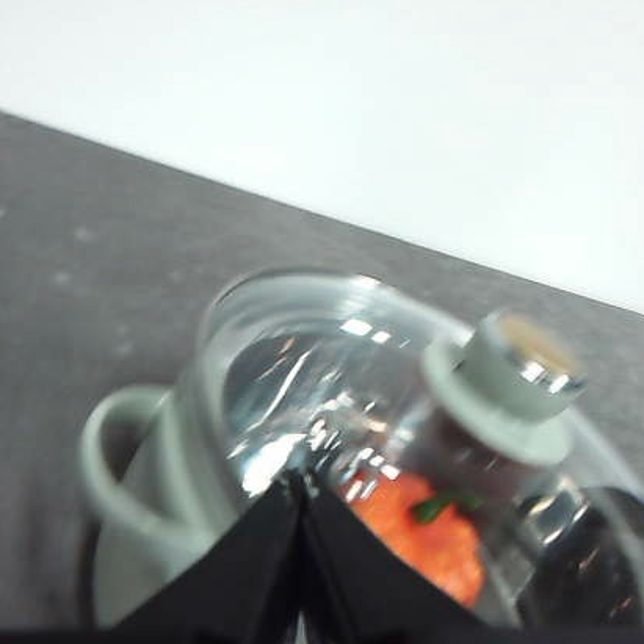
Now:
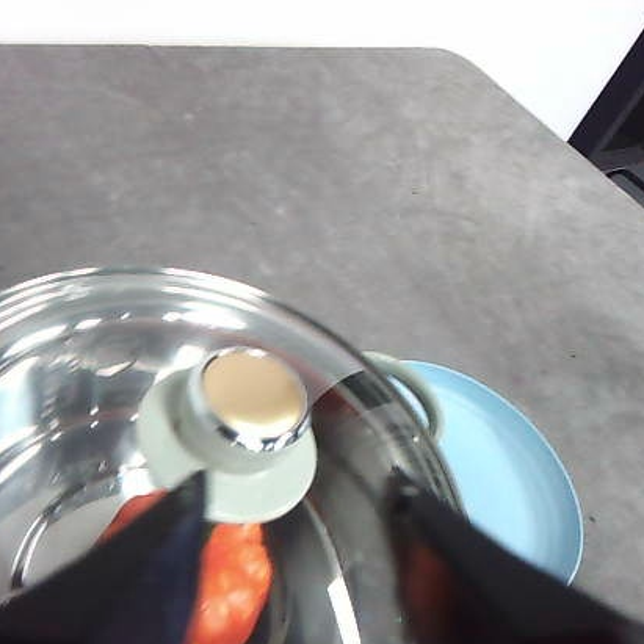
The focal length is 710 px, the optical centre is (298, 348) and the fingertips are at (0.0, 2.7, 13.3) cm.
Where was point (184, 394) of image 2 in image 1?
[477, 333]
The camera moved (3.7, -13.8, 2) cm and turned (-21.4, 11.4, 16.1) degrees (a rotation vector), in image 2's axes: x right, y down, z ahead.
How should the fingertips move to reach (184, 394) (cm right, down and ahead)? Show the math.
In image 1: (477, 333)
Lens distortion: small
With the camera's turn undone = (477, 333) rotated by (21.4, -11.4, -16.1) degrees = (291, 26)
Disparity in y = 26 - 394 = -368 px
Pixels from centre = 26 - 348 = -322 px
Depth = (focal length * move down - pixels from centre * move ahead) / disparity = (710 * (-13.8) - (-322) * 2) / (-368) = (-9798 - (-644)) / (-368) = -9154 / (-368) = 24.9 cm
Right of the camera = (x - centre x) * depth / focal length = (184 - 298) * 24.9 / 710 = -4.0 cm
Down from the camera = (y - centre y) * depth / focal length = (394 - 348) * 24.9 / 710 = 1.6 cm
From the fingertips = (right, down, depth) - fingertips = (-4.0, 1.6, 24.9) - (0.0, 2.7, 13.3) = (-4.0, -1.1, 11.6) cm
Between the fingers? no
